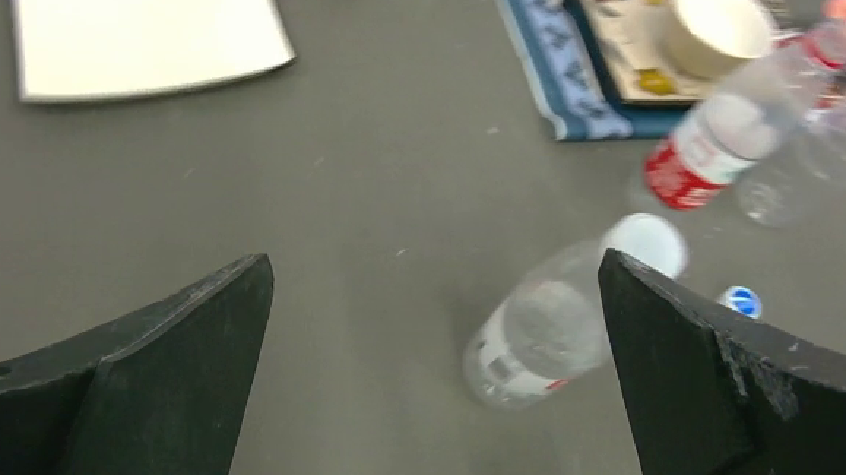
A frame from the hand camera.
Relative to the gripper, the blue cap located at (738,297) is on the right.
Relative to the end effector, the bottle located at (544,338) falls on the right.
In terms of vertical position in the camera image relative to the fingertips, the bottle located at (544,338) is further down.
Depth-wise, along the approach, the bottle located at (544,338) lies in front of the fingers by 0.06 m.
